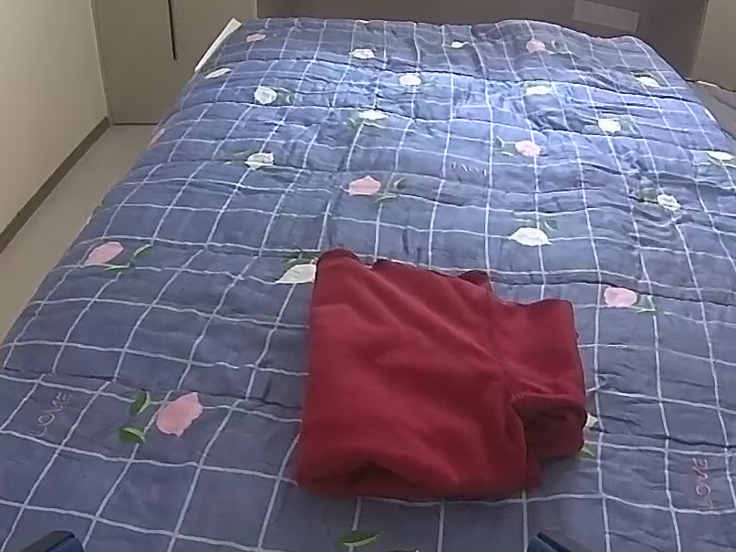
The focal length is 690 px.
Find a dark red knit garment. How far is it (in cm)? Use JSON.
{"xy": [441, 389], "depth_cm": 57.4}
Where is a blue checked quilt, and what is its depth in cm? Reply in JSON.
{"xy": [132, 418], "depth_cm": 61.4}
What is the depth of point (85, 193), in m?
1.979
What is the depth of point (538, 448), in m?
0.549
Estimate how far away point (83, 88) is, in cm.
201.6
